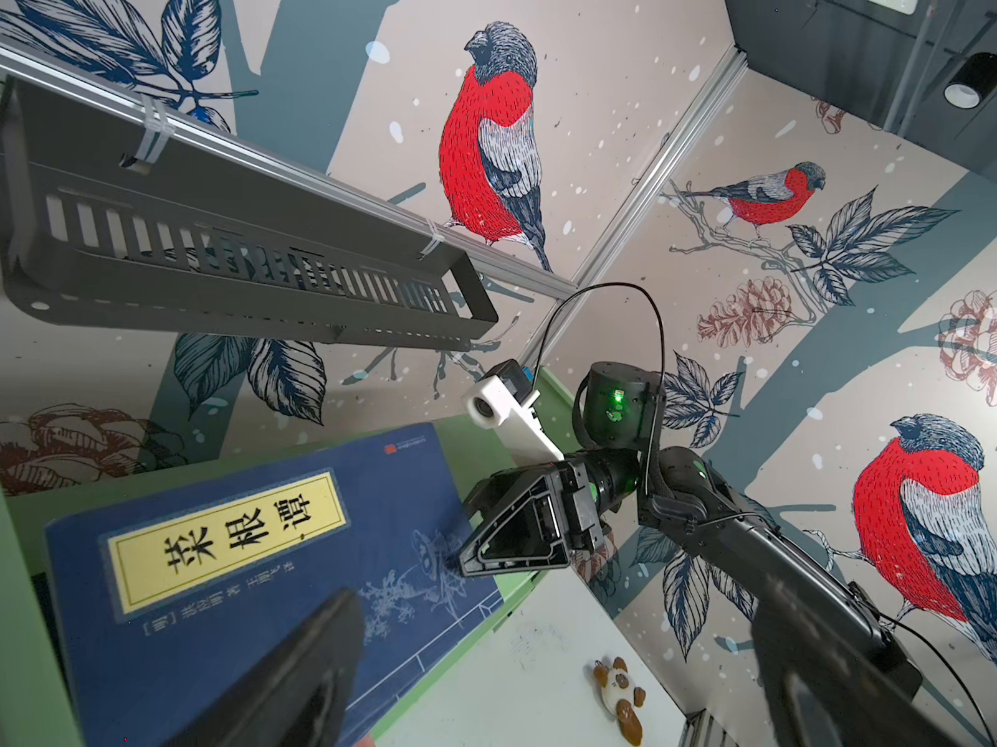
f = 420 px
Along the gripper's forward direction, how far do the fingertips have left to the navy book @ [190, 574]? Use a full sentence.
Along the tool axis, the navy book @ [190, 574] sits beyond the tool tip by 8.6 centimetres.

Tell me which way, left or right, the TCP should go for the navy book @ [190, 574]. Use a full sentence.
In this image, the navy book @ [190, 574] sits on the gripper's left.

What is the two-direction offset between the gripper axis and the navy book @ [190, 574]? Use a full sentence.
To center the navy book @ [190, 574] on the tool axis, the gripper moves 18.2 centimetres to the left and 9.5 centimetres down.

